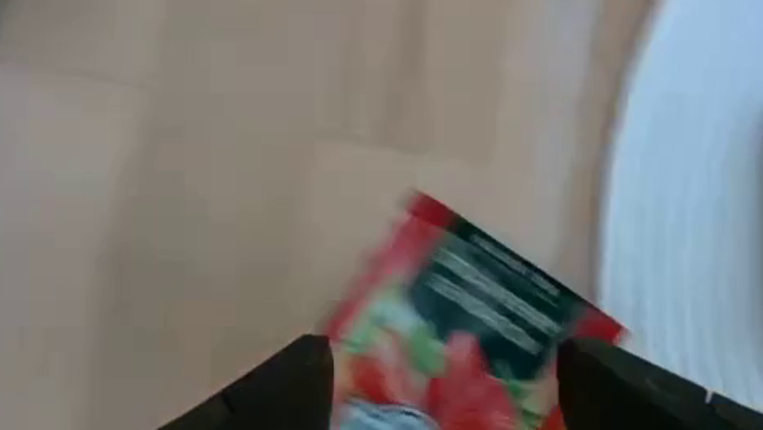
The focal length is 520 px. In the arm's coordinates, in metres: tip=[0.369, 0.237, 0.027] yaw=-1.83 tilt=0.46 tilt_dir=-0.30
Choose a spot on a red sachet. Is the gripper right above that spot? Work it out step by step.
Red sachet: pixel (457, 370)
Where the gripper would land: (435, 339)
Error right in the picture ≈ 0.005 m
Error up in the picture ≈ -0.008 m
Picture right, in the arm's axes = (cos(yaw), sin(yaw)) = (cos(-1.83), sin(-1.83)) = (-0.256, -0.967)
Picture up, in the arm's axes = (-sin(yaw), cos(yaw)) = (0.967, -0.256)
Move = error right * picture right + error up * picture up = 0.005 * (-0.256, -0.967) + (-0.008) * (0.967, -0.256) = (-0.009, -0.003) m
New position = tip + move = (0.369, 0.237) + (-0.009, -0.003) = (0.360, 0.234) m
Length of the move = sqrt((-0.009)^2 + (-0.003)^2) = 0.009 m
Lined up (within 0.02 m)? 0.009 < 0.02, so yes
